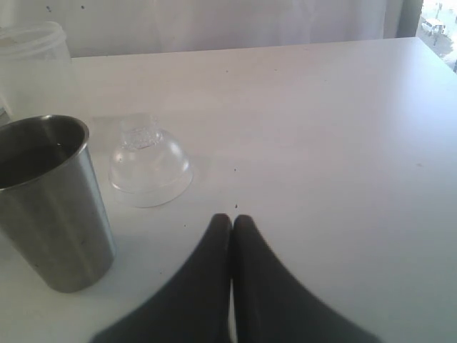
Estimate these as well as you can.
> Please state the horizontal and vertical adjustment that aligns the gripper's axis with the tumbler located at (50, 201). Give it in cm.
11.5 cm to the left, 3.4 cm down
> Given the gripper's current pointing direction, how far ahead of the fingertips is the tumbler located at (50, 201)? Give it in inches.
4.1 in
